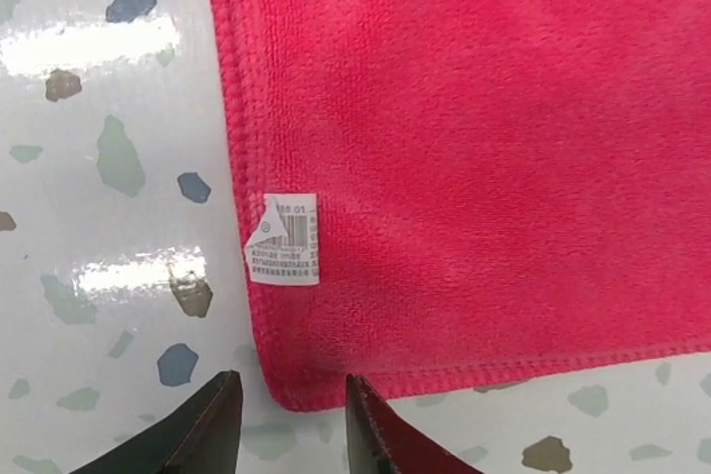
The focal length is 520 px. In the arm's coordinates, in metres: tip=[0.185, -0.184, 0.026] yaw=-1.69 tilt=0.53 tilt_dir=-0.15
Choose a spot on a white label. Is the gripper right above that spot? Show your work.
White label: at (285, 239)
Where the gripper would land: (292, 361)
Error right in the picture ≈ -0.002 m
Error up in the picture ≈ 0.039 m
Picture right, in the arm's axes = (cos(yaw), sin(yaw)) = (cos(-1.69), sin(-1.69)) = (-0.119, -0.993)
Picture up, in the arm's axes = (-sin(yaw), cos(yaw)) = (0.993, -0.119)
Move = error right · picture right + error up · picture up = -0.002 · (-0.119, -0.993) + 0.039 · (0.993, -0.119) = (0.039, -0.003) m
Goal = tip + move = (0.185, -0.184) + (0.039, -0.003) = (0.224, -0.187) m
Length of the move = √(0.039² + (-0.003)²) = 0.039 m
Lined up (within 0.02 m)? 0.039 ≥ 0.02, so no
